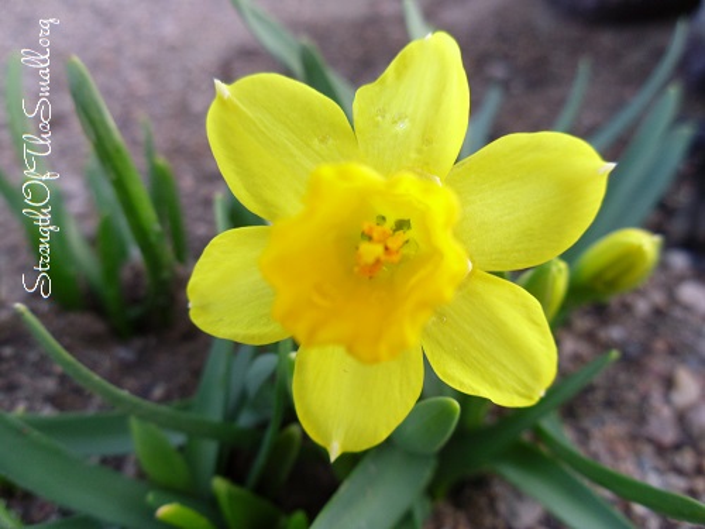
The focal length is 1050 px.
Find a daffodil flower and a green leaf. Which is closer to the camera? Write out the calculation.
Daffodil flower: at (387, 240), depth ≈ 17.9 cm
Green leaf: at (123, 181), depth ≈ 22.9 cm
Compare the depths: 17.9 < 22.9
Closer: daffodil flower
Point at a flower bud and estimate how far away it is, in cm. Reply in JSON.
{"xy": [615, 264], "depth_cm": 23.3}
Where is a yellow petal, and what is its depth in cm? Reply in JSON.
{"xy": [528, 198], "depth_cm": 17.7}
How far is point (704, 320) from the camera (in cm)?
29.5
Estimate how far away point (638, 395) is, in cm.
27.4
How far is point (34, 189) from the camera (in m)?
0.260
